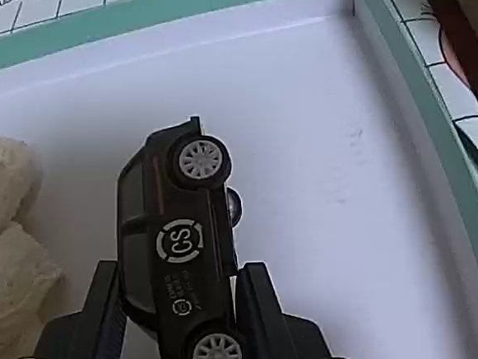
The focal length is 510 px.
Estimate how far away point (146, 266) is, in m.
0.11
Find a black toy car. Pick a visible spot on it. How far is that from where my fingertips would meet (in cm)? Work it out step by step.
Where the fingertips would meet: at (179, 282), depth ≈ 12.9 cm
Black toy car: at (177, 210), depth ≈ 10.9 cm
Ahead = object depth - fingertip depth = 10.9 - 12.9 = -2.0 cm
Right of the fingertips ≈ -0.1 cm
Down from the fingertips ≈ -2.2 cm
Distance = sqrt(ahead^2 + right^2 + down^2) = sqrt((-2.0)^2 + (-0.1)^2 + (-2.2)^2) = 3.0 cm
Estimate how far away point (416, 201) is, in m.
0.15
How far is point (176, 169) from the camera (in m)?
0.11
